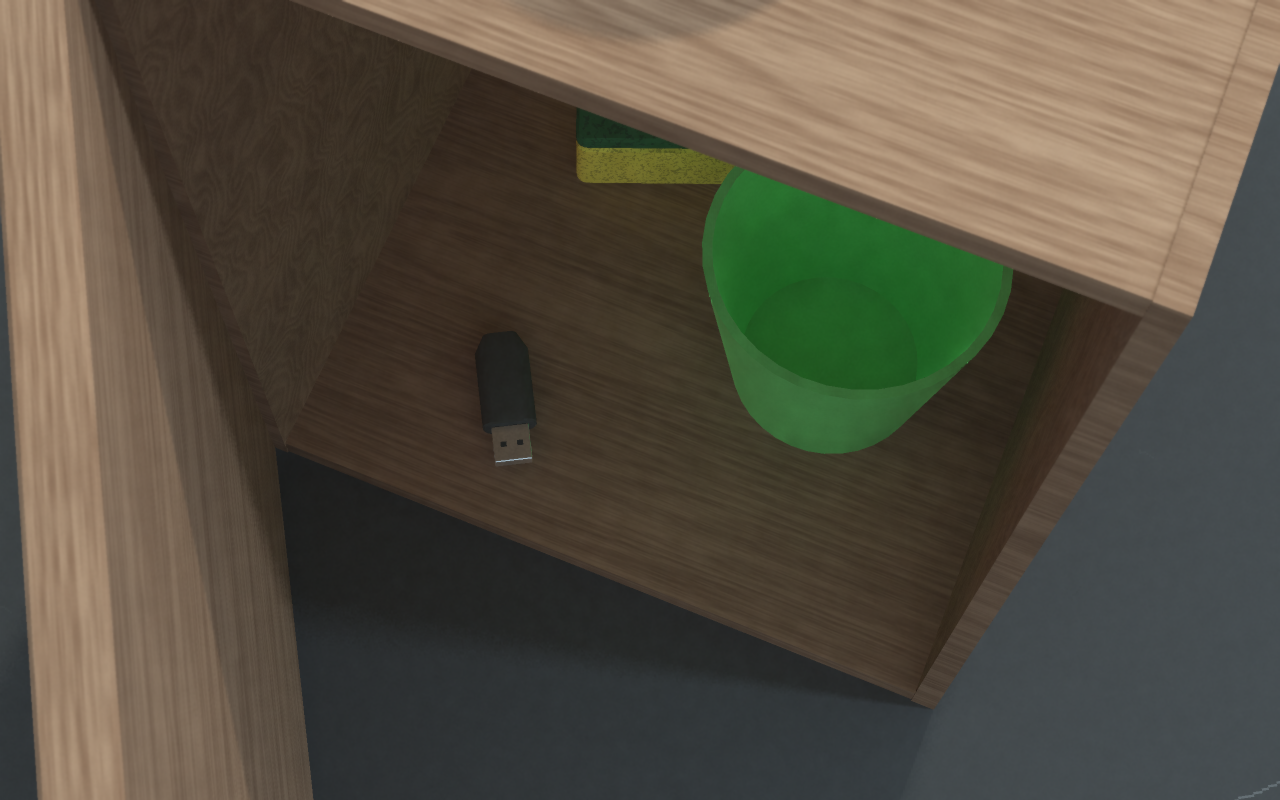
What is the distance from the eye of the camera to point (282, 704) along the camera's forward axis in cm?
60.8

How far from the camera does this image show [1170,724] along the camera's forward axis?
0.673m

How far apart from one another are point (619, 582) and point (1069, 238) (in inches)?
12.60

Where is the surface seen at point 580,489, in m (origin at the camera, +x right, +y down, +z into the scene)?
(-0.019, 0.029, 0.689)

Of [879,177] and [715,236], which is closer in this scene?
[879,177]

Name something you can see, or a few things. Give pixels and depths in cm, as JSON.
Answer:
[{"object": "cup", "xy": [838, 312], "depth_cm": 70.9}]

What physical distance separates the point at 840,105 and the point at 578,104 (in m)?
0.049

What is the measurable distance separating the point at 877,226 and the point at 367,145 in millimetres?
162

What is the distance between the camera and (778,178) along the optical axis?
1.310 feet

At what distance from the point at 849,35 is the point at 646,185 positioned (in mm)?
327

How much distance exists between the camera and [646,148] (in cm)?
70.5

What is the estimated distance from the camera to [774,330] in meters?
0.706

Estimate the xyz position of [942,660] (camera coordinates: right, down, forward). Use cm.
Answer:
(8.8, 7.5, 62.4)

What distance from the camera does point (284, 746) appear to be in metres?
0.597

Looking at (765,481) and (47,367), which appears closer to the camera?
(47,367)

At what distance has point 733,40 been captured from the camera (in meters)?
0.402

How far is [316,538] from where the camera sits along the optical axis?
689 mm

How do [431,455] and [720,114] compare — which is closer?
[720,114]
